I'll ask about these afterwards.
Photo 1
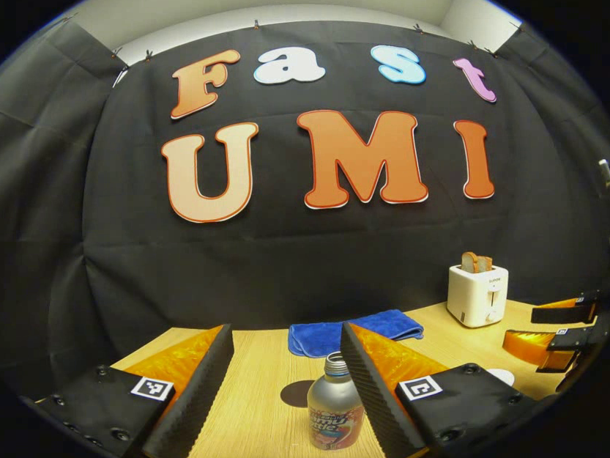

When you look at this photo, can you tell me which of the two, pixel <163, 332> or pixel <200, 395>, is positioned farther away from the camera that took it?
Pixel <163, 332>.
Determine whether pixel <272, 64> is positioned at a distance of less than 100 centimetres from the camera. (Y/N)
Y.
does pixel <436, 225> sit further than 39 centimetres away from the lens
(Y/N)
Y.
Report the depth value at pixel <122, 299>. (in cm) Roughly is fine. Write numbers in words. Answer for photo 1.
Fifty-five centimetres.
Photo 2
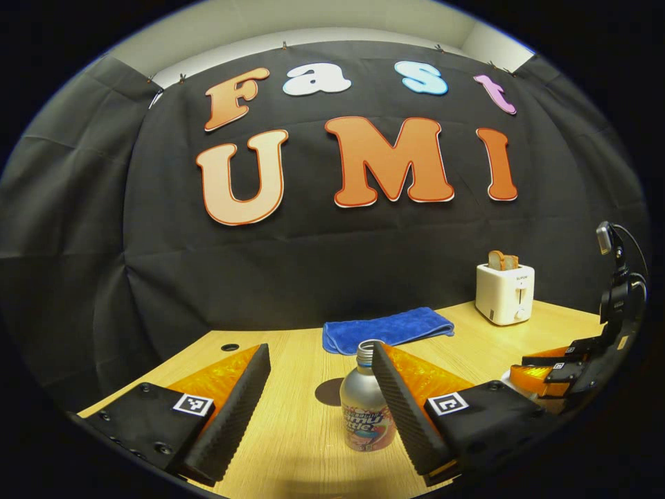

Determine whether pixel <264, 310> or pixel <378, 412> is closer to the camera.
Pixel <378, 412>.
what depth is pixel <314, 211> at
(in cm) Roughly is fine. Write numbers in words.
Fifty-seven centimetres.
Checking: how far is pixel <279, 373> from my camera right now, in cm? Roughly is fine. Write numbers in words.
Thirty-eight centimetres.
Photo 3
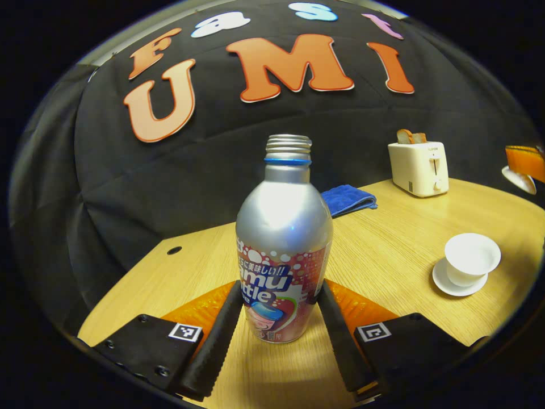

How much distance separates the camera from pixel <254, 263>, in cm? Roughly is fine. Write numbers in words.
Nine centimetres.
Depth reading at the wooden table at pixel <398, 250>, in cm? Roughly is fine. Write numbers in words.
Twenty-two centimetres.
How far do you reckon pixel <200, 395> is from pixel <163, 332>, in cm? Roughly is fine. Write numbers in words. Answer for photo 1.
Seventy-one centimetres.
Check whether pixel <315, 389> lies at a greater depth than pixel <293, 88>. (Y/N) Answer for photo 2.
N.
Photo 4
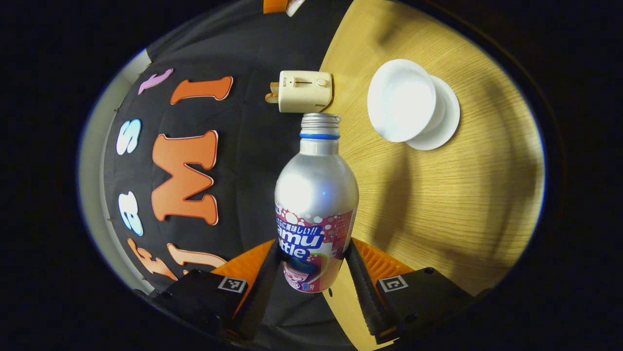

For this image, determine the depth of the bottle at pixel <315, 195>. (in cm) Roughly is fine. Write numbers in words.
Nine centimetres.
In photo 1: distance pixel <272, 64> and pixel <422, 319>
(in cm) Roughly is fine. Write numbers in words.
One hundred two centimetres.
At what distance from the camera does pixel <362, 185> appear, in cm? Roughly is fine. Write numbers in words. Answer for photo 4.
Twenty-seven centimetres.
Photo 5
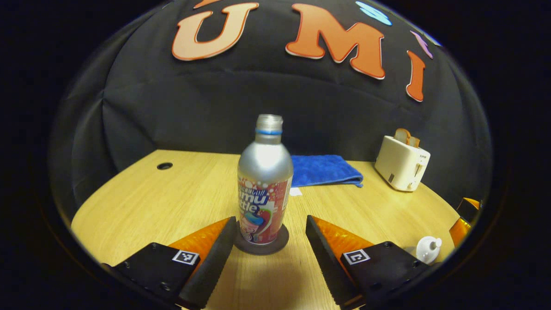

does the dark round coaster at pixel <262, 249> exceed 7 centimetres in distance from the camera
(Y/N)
Y.
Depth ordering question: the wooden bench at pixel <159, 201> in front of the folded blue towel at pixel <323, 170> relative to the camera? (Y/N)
Y.
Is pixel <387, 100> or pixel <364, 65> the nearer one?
Pixel <364, 65>.
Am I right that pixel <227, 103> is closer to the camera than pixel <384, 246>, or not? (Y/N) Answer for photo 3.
N.
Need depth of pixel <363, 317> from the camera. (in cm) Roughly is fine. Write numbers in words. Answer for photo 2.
Sixty-one centimetres.
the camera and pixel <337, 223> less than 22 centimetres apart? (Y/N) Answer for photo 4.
Y.
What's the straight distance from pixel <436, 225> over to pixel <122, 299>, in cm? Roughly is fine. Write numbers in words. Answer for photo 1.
One hundred one centimetres.
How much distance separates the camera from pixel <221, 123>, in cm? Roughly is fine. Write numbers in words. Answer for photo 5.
Forty-two centimetres.
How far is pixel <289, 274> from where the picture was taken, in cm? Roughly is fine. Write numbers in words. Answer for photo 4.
Twelve centimetres.
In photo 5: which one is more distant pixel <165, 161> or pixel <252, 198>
Pixel <165, 161>.
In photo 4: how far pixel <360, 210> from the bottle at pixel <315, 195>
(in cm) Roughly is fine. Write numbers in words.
Twenty-one centimetres.
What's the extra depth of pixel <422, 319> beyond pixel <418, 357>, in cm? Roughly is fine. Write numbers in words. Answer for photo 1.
Forty-eight centimetres.
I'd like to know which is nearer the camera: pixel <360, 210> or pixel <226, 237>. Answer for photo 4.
Pixel <360, 210>.
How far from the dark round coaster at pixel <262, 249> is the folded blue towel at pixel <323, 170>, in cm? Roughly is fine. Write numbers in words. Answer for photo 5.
Thirty-one centimetres.
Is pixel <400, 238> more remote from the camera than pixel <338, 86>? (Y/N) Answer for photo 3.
N.
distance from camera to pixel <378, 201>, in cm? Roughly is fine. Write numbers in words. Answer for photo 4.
Twenty-two centimetres.
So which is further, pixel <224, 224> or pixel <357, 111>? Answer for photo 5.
Pixel <357, 111>.
